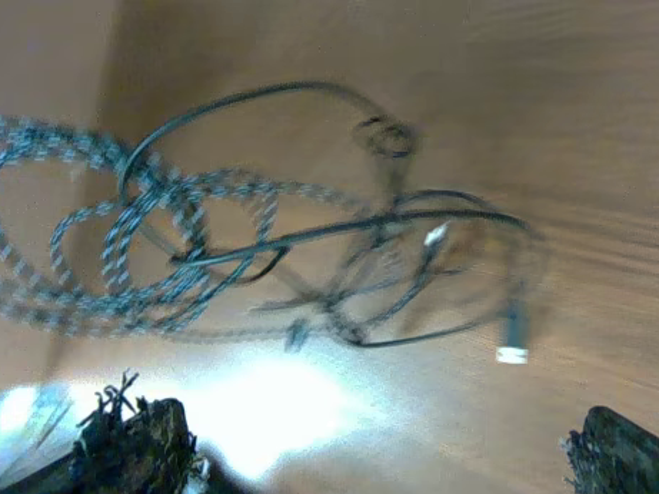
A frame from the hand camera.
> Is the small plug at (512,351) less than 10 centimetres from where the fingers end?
no
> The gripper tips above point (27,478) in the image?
yes
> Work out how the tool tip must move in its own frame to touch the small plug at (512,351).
right: 9.2 centimetres, then down: 13.9 centimetres, then forward: 21.8 centimetres
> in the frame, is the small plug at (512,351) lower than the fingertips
no
